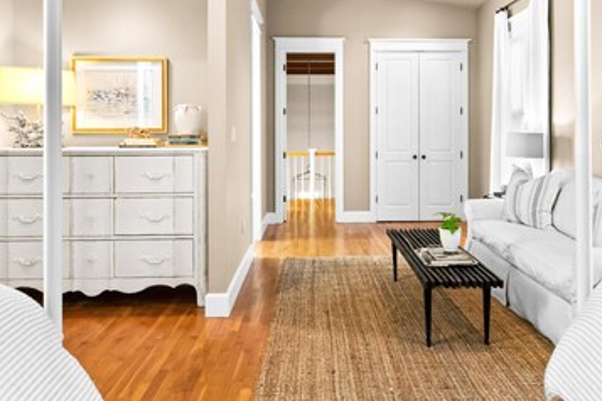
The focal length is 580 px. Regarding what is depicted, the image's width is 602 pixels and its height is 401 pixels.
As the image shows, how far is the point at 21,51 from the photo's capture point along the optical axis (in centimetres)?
429

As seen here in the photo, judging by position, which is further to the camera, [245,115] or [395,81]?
[395,81]

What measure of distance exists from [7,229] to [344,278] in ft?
7.59

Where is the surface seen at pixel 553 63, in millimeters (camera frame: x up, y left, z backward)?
(1219, -2244, -4927)

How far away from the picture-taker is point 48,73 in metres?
1.41

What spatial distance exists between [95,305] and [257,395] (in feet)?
6.03

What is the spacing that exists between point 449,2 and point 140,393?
593 cm

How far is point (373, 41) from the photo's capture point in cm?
696

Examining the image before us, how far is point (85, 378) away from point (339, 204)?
6.06m

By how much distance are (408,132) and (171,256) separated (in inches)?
164

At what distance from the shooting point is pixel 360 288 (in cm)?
412

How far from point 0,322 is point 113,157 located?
2735 mm

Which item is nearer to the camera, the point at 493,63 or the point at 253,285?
the point at 253,285

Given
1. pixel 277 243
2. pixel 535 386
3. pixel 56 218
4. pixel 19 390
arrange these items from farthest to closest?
pixel 277 243, pixel 535 386, pixel 56 218, pixel 19 390

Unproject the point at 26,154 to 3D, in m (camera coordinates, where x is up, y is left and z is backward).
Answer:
(0.30, 1.71, -3.69)

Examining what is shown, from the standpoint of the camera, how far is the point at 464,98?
7055mm

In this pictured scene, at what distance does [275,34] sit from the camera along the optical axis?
6969mm

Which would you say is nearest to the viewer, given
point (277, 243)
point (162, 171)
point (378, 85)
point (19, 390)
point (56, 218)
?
point (19, 390)

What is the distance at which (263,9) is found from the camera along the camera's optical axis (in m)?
6.58

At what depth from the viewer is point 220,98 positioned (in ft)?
11.6

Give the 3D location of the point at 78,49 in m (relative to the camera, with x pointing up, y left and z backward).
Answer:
(1.16, 1.70, -4.43)

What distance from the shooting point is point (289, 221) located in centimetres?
744

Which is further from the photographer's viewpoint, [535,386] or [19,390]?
[535,386]
